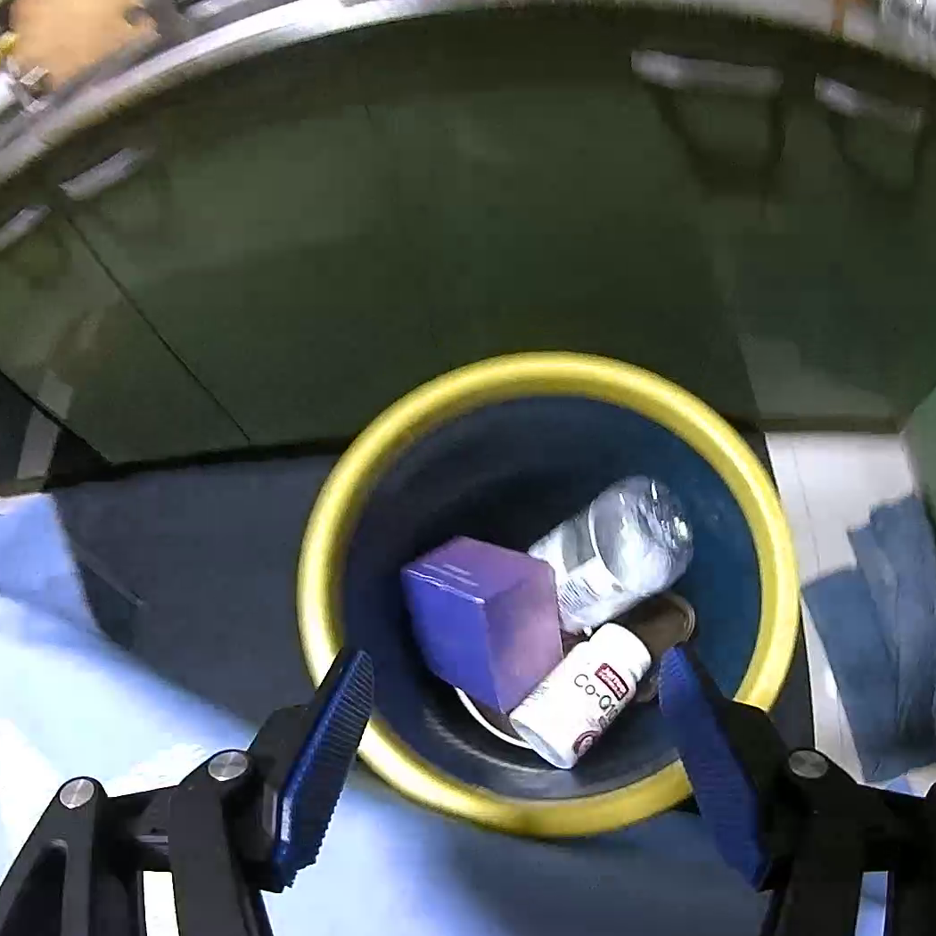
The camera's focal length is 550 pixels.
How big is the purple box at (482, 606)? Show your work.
Actual span ≈ 10.1 cm
Endpoints: (470, 538), (502, 710)
Span in pixels = √((502 - 470)² + (710 - 538)²) = 175 px
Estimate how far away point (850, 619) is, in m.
0.823
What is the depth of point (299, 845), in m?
0.067
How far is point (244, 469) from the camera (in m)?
1.027
